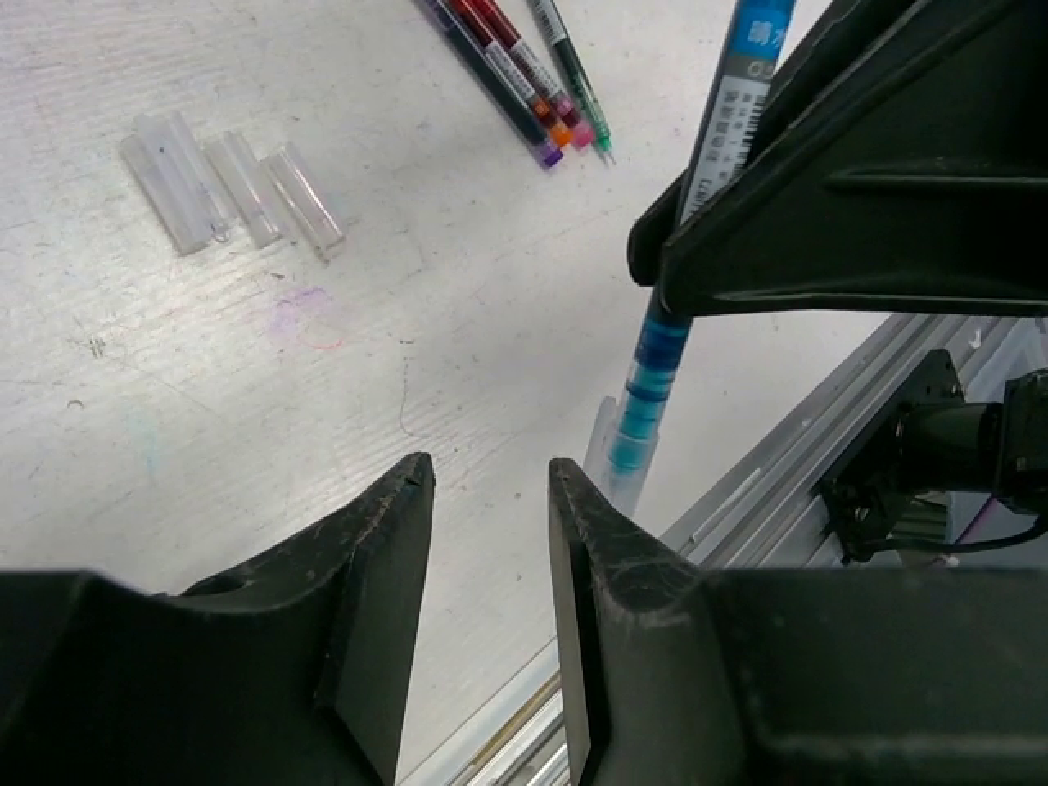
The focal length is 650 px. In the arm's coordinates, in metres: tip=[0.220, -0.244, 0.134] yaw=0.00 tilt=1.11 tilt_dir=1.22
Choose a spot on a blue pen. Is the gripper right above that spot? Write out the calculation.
Blue pen: pixel (624, 441)
Going straight down, the gripper lands at: (324, 471)
Gap right in the image ≈ 0.024 m
Gap up in the image ≈ 0.007 m
Image right, in the arm's axes = (cos(yaw), sin(yaw)) = (cos(0.00), sin(0.00)) = (1.000, 0.000)
Image up, in the arm's axes = (-sin(yaw), cos(yaw)) = (0.000, 1.000)
Move = gap right × image right + gap up × image up = 0.024 × (1.000, 0.000) + 0.007 × (0.000, 1.000) = (0.024, 0.007) m
New position = tip + move = (0.220, -0.244) + (0.024, 0.007) = (0.244, -0.237) m
Distance to move = √(0.024² + 0.007²) = 0.025 m
Lined up (within 0.02 m)? 0.025 ≥ 0.02, so no
